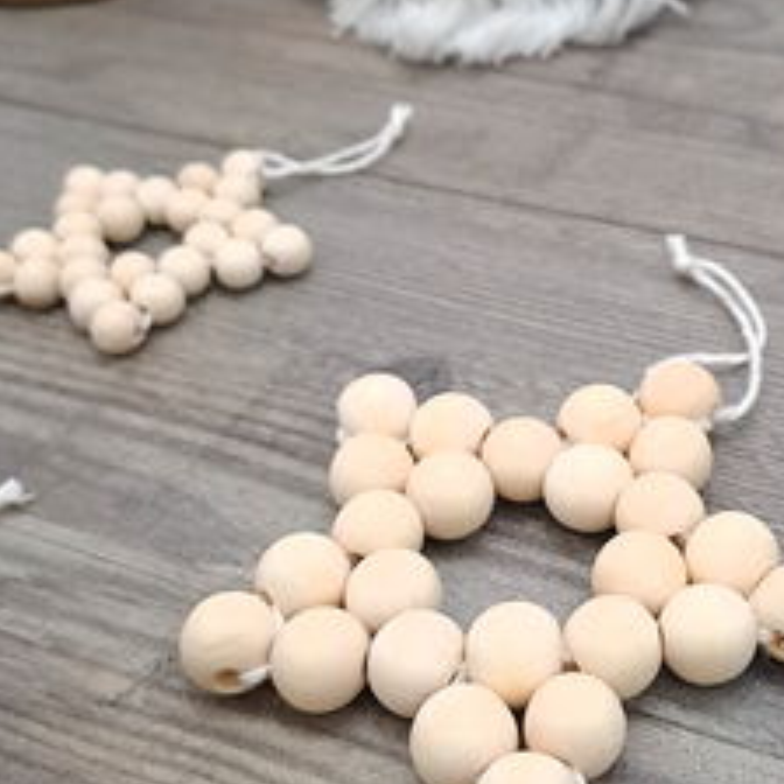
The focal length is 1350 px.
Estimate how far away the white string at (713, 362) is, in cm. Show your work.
Opposite edges: (707, 257), (714, 431)
Real span ≈ 3.2 cm
Span in pixels = √((714 - 707)² + (431 - 257)²) = 174 px
Depth = focal length × real span / span in pixels = 1350 × 3.2 / 174 = 24.8 cm
